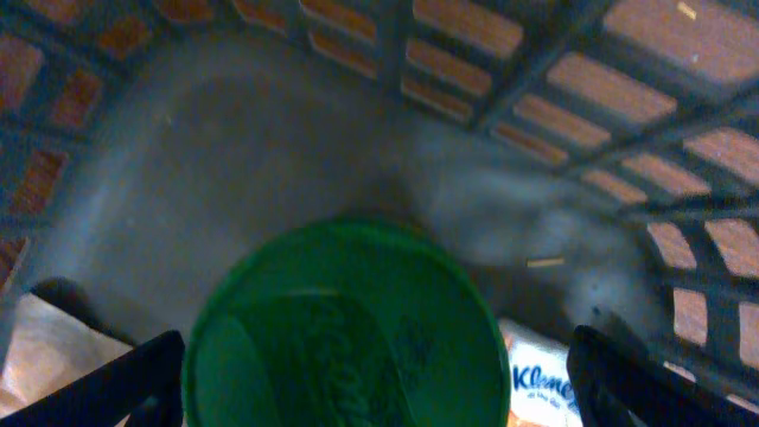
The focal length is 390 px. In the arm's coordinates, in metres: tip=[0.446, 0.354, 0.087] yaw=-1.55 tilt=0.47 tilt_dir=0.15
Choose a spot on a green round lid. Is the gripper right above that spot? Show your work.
Green round lid: pixel (344, 338)
Going straight down, the gripper lands at: (376, 350)
Error right in the picture ≈ -0.004 m
Error up in the picture ≈ 0.010 m
Picture right, in the arm's axes = (cos(yaw), sin(yaw)) = (cos(-1.55), sin(-1.55)) = (0.021, -1.000)
Picture up, in the arm's axes = (-sin(yaw), cos(yaw)) = (1.000, 0.021)
Move = error right × picture right + error up × picture up = -0.004 × (0.021, -1.000) + 0.010 × (1.000, 0.021) = (0.010, 0.004) m
Goal = tip + move = (0.446, 0.354) + (0.010, 0.004) = (0.456, 0.358) m
Length of the move = √(0.010² + 0.004²) = 0.011 m
Lined up (within 0.02 m)? 0.011 < 0.02, so yes
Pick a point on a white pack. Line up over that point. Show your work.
White pack: pixel (540, 382)
Going straight down, the gripper lands at: (376, 350)
Error right in the picture ≈ 0.054 m
Error up in the picture ≈ -0.023 m
Picture right, in the arm's axes = (cos(yaw), sin(yaw)) = (cos(-1.55), sin(-1.55)) = (0.021, -1.000)
Picture up, in the arm's axes = (-sin(yaw), cos(yaw)) = (1.000, 0.021)
Move = error right × picture right + error up × picture up = 0.054 × (0.021, -1.000) + (-0.023) × (1.000, 0.021) = (-0.022, -0.054) m
Goal = tip + move = (0.446, 0.354) + (-0.022, -0.054) = (0.424, 0.300) m
Length of the move = √((-0.022)² + (-0.054)²) = 0.058 m
Lined up before the move (within 0.02 m)? 0.058 ≥ 0.02, so no
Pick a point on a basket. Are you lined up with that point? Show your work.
Basket: pixel (534, 71)
Going straight down, the gripper lands at: (376, 350)
Error right in the picture ≈ 0.036 m
Error up in the picture ≈ 0.067 m
Picture right, in the arm's axes = (cos(yaw), sin(yaw)) = (cos(-1.55), sin(-1.55)) = (0.021, -1.000)
Picture up, in the arm's axes = (-sin(yaw), cos(yaw)) = (1.000, 0.021)
Move = error right × picture right + error up × picture up = 0.036 × (0.021, -1.000) + 0.067 × (1.000, 0.021) = (0.068, -0.035) m
Goal = tip + move = (0.446, 0.354) + (0.068, -0.035) = (0.514, 0.319) m
Length of the move = √(0.068² + (-0.035)²) = 0.076 m
Lined up (within 0.02 m)? 0.076 ≥ 0.02, so no
